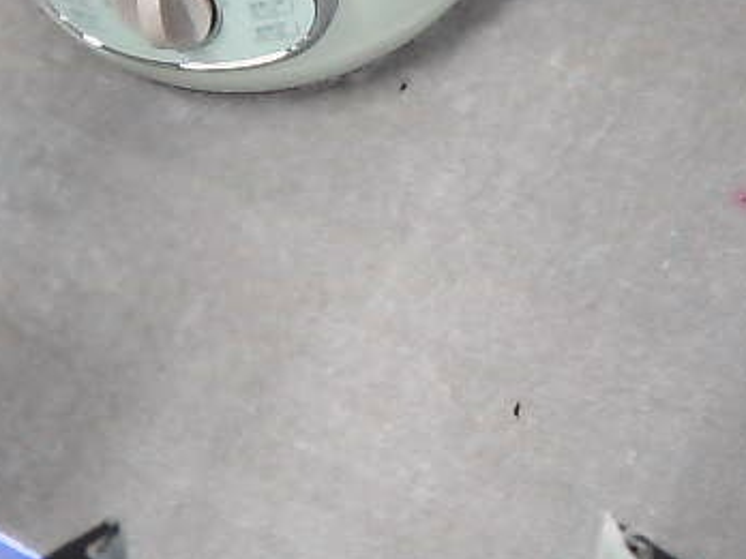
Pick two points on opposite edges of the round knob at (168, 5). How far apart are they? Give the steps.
Actual size ≈ 3.8 cm
Endpoints: (114, 5), (213, 5)
Size in pixels = 213 − 114 = 99 px
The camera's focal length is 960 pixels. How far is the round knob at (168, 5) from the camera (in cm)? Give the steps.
Distance from the camera = focal length × actual size ÷ size in pixels = 960 × 3.8 ÷ 99 = 36.8 cm
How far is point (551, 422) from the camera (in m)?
0.379
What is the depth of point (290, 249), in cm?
41.9
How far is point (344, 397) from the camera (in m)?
0.392
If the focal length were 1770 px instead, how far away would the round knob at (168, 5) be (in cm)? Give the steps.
Distance from the camera = focal length × actual size ÷ size in pixels = 1770 × 3.8 ÷ 99 = 67.9 cm
